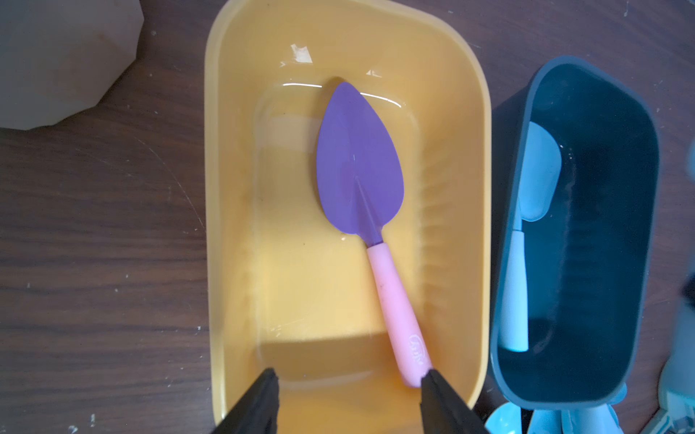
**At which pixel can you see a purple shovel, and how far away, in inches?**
359,169, 7.4 inches

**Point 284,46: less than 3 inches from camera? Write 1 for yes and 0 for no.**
0

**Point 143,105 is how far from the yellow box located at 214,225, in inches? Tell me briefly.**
Close to 4.5 inches.

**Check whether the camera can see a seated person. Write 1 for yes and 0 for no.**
0

